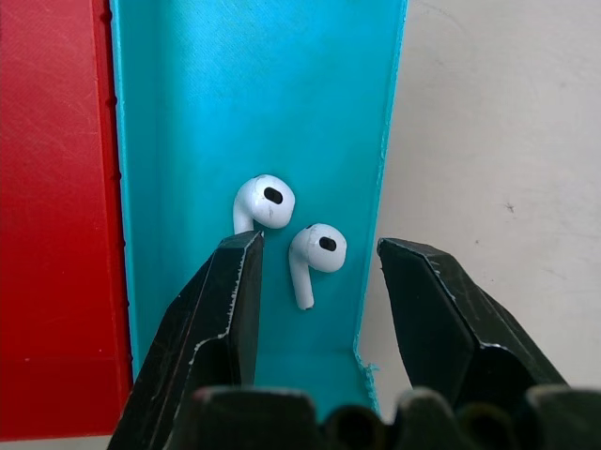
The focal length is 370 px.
What distance separates the surface at x=244, y=190 from the camera, in centimeters? Number only. 10.9
Estimate the true distance between the surface at x=258, y=44 and the surface at x=357, y=106. In centimeters, please. Number only. 3.3
Depth to the surface at x=159, y=338, please. In centimeters, please. Number only. 6.3
From this vantage point, how far off is the surface at x=258, y=44, in centimeters? Number only. 10.4
